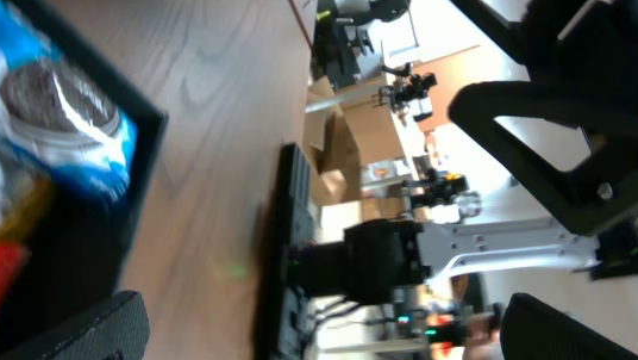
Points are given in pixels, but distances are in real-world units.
* **Distance (pixel <350, 194>, pixel <493, 93>):** 322.5 centimetres.
* **Distance (pixel <271, 90>, pixel <544, 162>):** 49.0 centimetres.
* **Distance (pixel <361, 26>, pixel <198, 172>):** 374.0 centimetres.
* **distance from camera to pixel <493, 93>:** 12.9 centimetres.
* **nearer to lens (pixel <271, 90> / pixel <361, 26>):** Pixel <271, 90>.
